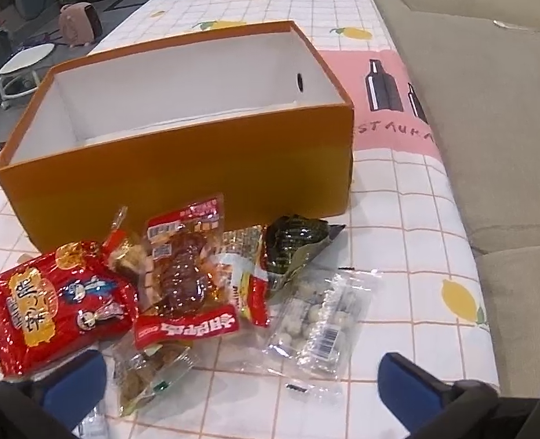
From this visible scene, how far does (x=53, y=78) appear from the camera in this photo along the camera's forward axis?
1.464ft

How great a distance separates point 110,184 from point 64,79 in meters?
0.22

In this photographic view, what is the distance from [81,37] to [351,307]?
2.15 metres

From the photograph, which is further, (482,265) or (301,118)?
(482,265)

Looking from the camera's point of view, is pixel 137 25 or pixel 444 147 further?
pixel 137 25

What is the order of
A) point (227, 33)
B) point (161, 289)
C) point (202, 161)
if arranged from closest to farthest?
1. point (161, 289)
2. point (202, 161)
3. point (227, 33)

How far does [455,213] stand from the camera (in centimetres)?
40.0

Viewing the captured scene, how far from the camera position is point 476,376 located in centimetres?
27.8

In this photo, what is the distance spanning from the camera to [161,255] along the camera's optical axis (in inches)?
12.42

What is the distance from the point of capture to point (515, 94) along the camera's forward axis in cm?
57.0

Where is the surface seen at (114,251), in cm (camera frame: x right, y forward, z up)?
(-12.1, 32.4, -2.4)

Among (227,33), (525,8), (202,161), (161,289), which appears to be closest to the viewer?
(161,289)

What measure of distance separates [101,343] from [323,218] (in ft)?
0.72

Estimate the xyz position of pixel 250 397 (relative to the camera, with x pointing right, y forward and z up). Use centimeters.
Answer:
(-1.3, 27.9, -12.0)

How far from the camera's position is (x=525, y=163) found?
46.0cm

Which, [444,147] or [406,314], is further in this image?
[444,147]

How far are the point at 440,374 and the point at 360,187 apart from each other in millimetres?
203

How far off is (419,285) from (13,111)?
5.649 feet

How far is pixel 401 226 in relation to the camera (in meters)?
0.38

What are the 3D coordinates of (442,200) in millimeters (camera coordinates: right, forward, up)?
(170, 406, 20)

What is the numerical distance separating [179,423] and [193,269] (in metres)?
0.11

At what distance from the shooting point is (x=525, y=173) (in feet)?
1.47

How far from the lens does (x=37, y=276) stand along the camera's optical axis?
0.30m
